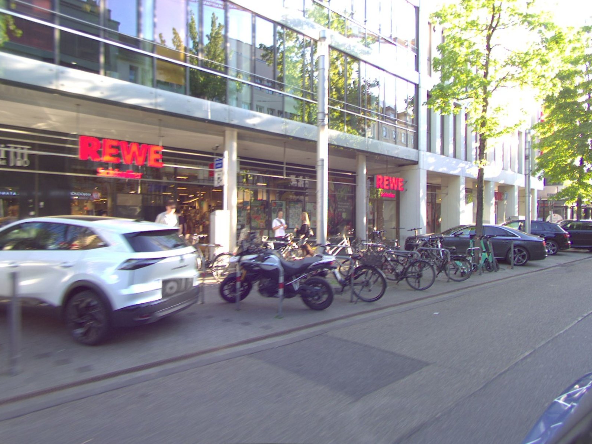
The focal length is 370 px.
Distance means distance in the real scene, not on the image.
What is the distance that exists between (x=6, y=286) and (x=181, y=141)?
26.4ft

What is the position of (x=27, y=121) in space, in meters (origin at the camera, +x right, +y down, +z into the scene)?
(-7.29, -2.62, 9.47)

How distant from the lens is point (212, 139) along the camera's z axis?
11900 millimetres

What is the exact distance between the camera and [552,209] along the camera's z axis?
36.9 meters

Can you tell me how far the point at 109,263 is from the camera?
4.50 metres

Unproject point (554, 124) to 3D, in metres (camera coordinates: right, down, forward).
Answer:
(15.63, -5.70, 23.40)

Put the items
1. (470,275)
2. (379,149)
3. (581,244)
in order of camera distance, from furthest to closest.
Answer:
(581,244), (379,149), (470,275)

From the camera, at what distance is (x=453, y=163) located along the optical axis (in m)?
19.4

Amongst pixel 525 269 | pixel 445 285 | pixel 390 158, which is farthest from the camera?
pixel 390 158

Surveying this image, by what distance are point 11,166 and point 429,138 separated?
1719 cm

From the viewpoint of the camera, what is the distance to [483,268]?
463 inches

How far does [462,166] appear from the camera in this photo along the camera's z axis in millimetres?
20082

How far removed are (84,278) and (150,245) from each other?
2.94 feet

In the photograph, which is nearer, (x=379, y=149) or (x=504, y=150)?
(x=379, y=149)

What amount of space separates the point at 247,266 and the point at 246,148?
7.89 meters

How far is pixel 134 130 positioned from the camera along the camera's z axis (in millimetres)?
10516

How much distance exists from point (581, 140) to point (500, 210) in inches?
246

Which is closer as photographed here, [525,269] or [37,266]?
[37,266]

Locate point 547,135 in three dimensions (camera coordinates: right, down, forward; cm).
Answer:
(1528, -510, 2351)

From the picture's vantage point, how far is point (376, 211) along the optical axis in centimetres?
2110

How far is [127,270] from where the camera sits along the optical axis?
447cm

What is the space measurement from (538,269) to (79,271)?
14130 mm

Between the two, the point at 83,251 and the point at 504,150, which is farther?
the point at 504,150
